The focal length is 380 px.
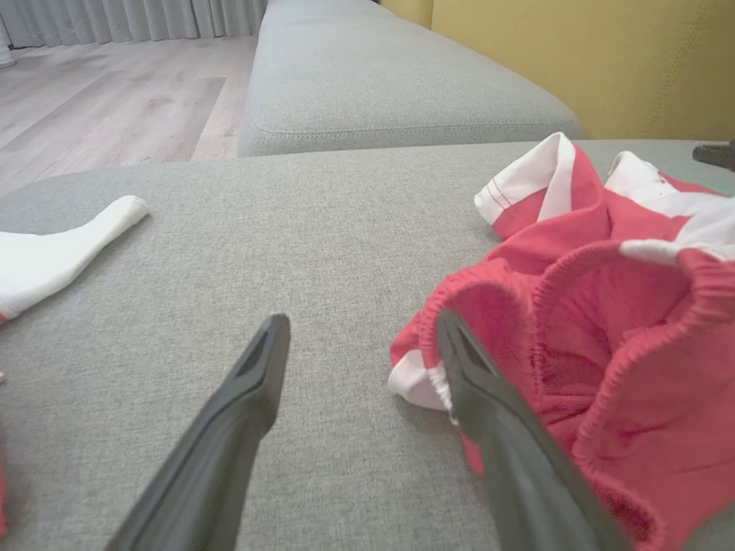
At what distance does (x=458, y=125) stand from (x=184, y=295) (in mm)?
489

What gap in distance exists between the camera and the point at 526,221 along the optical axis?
0.222m

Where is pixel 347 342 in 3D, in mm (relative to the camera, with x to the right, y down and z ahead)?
(-9, 33, 180)

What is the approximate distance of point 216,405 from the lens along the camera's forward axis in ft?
0.236

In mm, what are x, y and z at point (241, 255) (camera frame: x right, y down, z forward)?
(-78, -12, 230)

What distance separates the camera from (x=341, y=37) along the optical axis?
90.8 centimetres

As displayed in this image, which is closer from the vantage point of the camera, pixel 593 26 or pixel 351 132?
pixel 351 132

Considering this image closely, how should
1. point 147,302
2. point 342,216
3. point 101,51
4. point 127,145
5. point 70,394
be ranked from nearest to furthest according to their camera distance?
point 70,394 < point 147,302 < point 342,216 < point 127,145 < point 101,51

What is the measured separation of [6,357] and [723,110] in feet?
2.782

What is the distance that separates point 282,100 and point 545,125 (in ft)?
1.333

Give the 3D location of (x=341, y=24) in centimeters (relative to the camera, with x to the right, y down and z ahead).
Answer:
(-7.7, -73.0, 110.0)

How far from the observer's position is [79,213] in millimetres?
281

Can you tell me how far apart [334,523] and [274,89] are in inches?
25.61

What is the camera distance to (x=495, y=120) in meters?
0.574

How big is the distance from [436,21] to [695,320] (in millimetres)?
1533

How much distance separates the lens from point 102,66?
2275mm

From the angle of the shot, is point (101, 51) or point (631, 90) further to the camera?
point (101, 51)

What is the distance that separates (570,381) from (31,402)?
0.234 meters

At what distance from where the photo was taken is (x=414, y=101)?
575 mm

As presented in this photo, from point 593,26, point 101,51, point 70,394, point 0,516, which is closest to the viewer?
point 0,516

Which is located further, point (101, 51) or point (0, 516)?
point (101, 51)

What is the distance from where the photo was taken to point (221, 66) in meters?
2.270

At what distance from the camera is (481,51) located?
1021 mm
